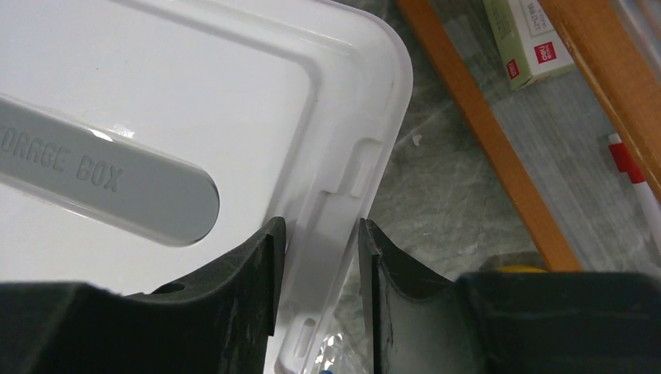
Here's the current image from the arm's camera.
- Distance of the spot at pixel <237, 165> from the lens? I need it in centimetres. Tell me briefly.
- In camera coordinates, the spot at pixel <237, 165> has a depth of 15.9 centimetres.
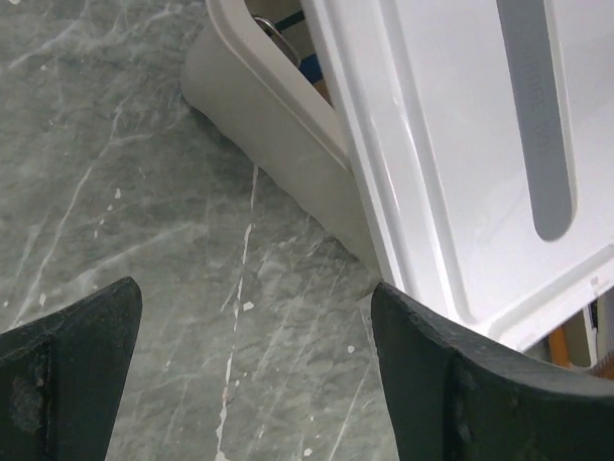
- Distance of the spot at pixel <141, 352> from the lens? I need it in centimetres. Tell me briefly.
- In camera coordinates, the spot at pixel <141, 352> has a depth of 29.4 centimetres.
